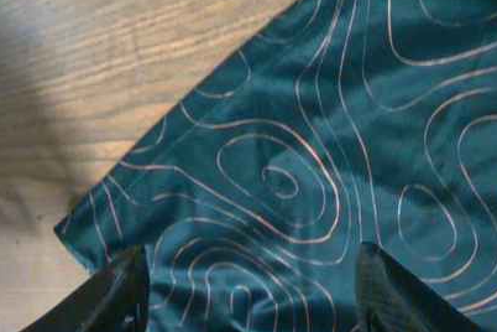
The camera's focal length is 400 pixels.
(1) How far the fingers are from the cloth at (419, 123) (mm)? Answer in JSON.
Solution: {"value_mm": 159}
